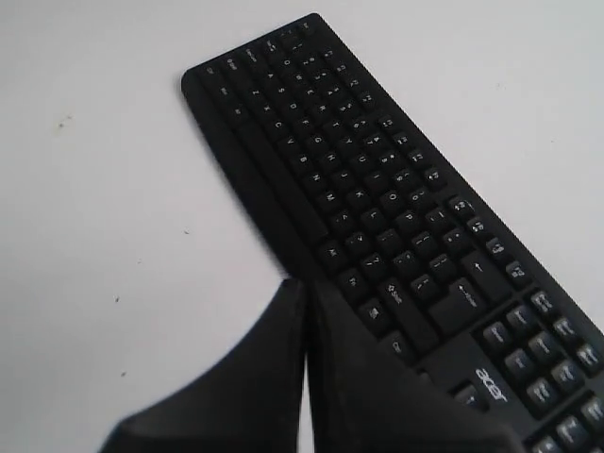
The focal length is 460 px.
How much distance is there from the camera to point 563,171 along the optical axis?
14.71 inches

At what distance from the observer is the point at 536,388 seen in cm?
27.5

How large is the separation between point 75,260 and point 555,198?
36.2 centimetres

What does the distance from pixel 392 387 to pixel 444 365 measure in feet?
0.78

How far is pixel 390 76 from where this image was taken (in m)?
0.42

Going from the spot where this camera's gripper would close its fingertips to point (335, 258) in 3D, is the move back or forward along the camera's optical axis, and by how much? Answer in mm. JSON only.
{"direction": "forward", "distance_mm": 196}

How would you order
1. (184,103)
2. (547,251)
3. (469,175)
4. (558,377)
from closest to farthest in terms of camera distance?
(558,377), (547,251), (469,175), (184,103)

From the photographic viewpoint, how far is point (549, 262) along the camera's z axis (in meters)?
0.34

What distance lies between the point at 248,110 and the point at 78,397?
0.24 m

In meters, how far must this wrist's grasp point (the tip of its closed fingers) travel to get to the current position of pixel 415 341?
0.19

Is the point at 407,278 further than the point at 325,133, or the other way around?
the point at 325,133

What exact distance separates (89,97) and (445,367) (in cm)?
35.3

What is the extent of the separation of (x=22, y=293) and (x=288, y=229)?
0.621 feet

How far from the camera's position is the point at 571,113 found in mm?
400

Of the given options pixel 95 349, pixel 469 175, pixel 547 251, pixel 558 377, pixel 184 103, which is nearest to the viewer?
pixel 558 377

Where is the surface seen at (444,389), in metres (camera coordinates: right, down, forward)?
(0.085, 0.108, 0.278)

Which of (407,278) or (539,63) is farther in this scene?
(539,63)

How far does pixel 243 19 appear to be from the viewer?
449 mm

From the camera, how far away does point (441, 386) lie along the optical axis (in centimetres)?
27.8

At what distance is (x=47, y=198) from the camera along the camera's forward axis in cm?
35.9

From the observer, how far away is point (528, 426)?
0.876 ft

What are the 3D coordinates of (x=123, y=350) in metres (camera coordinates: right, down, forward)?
(-0.117, 0.094, 0.308)

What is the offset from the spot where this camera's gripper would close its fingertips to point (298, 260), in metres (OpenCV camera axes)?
(-0.003, 0.003, 0.200)

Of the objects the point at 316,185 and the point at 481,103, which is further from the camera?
the point at 481,103

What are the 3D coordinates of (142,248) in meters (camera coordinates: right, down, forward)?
(-0.115, 0.030, 0.341)

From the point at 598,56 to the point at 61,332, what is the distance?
501 millimetres

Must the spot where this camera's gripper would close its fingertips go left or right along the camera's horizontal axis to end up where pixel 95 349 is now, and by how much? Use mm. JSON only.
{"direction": "left", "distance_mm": 136}
